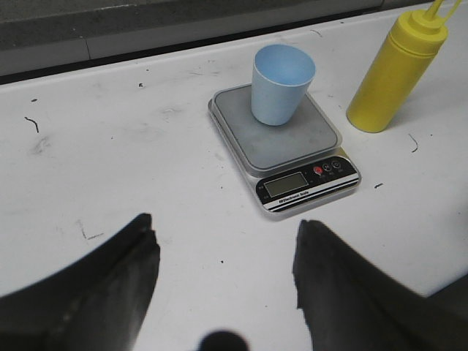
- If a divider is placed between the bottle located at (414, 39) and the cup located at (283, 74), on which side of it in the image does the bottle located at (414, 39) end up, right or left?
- right
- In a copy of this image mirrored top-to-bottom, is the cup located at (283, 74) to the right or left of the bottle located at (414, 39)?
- left
